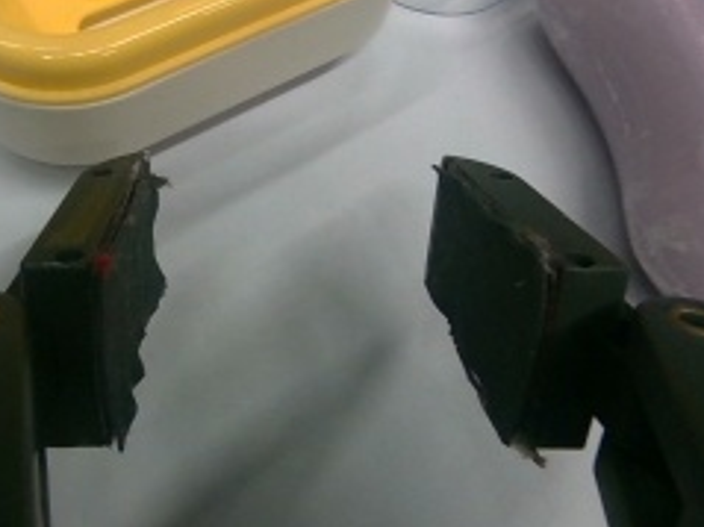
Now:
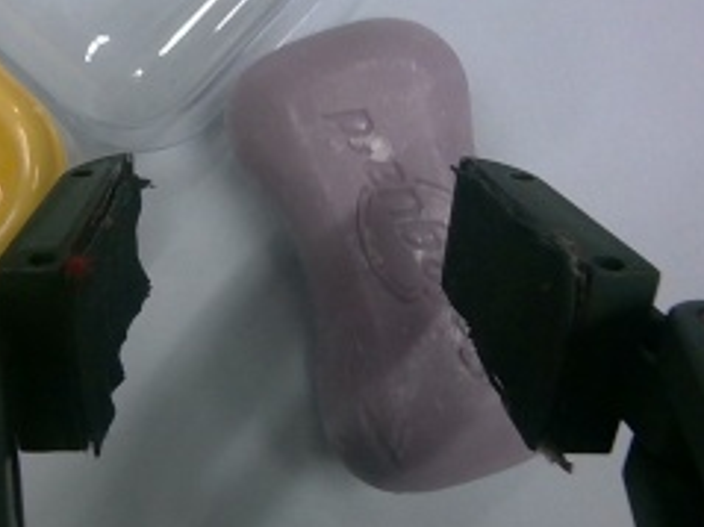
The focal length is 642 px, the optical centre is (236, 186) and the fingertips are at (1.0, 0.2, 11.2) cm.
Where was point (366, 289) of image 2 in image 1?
out of view
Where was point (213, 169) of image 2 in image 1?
[498, 37]
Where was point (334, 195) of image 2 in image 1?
[684, 3]
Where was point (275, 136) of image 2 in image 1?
out of view
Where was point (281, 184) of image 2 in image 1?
out of view
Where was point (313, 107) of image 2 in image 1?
out of view
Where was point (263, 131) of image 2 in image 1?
out of view
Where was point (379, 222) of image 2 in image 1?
out of view
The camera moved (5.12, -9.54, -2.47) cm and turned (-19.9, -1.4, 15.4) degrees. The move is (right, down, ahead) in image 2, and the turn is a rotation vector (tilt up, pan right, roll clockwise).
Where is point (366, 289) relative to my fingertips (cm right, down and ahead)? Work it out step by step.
Match in image 1: out of view, so can't triangulate
Estimated depth ≈ 11.7 cm
Right of the camera = (x − centre x) × depth / focal length = (366 − 236) × 11.7 / 642 = 2.4 cm
Down from the camera = (y − centre y) × depth / focal length = (289 − 186) × 11.7 / 642 = 1.9 cm
Offset = (right, down, depth) − fingertips = (2.4, 1.9, 11.7) − (1.0, 0.2, 11.2) = (1.4, 1.7, 0.5) cm
Between the fingers? maybe
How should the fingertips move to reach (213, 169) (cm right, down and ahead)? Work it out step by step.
Match in image 1: (498, 37)
Lens distortion: small
With the camera's turn undone = (498, 37) rotated by (19.9, 1.4, -15.4) degrees = (474, -317)
Disparity in y = -317 − 169 = -486 px
Pixels from centre = -317 − 186 = -503 px
Depth = (focal length × move down − pixels from centre × move ahead) / disparity = (642 × (-9.54) − (-503) × (-2.47)) / (-486) = (-6124.68 − 1242.41) / (-486) = -7367.09 / (-486) = 15.2 cm
Right of the camera = (x − centre x) × depth / focal length = (213 − 236) × 15.2 / 642 = -0.5 cm
Down from the camera = (y − centre y) × depth / focal length = (169 − 186) × 15.2 / 642 = -0.4 cm
Offset = (right, down, depth) − fingertips = (-0.5, -0.4, 15.2) − (1.0, 0.2, 11.2) = (-1.5, -0.6, 4.0) cm
Between the fingers? no
